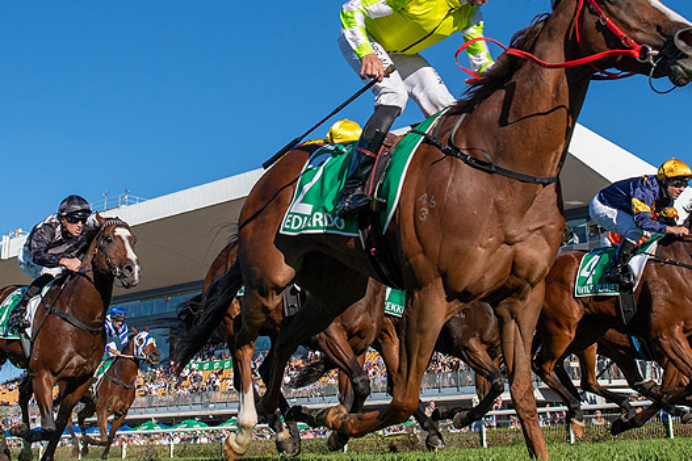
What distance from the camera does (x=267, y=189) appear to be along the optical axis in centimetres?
670

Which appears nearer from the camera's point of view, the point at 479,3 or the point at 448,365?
the point at 479,3

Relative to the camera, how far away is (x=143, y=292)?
58.6 m

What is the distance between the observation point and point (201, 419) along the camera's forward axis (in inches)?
1383

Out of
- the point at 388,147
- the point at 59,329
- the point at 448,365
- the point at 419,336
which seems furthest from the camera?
the point at 448,365

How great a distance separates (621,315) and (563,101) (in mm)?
5879

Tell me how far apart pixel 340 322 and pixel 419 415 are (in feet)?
5.45

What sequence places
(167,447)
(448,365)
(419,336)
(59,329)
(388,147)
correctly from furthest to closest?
(448,365) → (167,447) → (59,329) → (388,147) → (419,336)

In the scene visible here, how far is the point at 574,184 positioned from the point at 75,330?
31530mm

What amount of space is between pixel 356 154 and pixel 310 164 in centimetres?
92

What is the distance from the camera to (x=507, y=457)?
20.1ft

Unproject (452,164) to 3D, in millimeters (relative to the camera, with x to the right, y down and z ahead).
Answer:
(635, -392, 4965)

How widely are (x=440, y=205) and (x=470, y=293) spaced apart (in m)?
0.53

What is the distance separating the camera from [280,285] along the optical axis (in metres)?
6.36

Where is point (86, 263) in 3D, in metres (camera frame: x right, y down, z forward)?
(-2.95, 0.37, 9.61)

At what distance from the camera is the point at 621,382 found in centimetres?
2702

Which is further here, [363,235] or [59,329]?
[59,329]

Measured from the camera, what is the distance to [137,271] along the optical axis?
9.33 m

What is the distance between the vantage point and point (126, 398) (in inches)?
690

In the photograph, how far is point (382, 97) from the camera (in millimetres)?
5971

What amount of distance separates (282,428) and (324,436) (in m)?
10.8

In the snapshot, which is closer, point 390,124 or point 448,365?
point 390,124

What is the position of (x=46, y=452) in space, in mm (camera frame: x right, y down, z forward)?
(-3333, 2468, 9534)
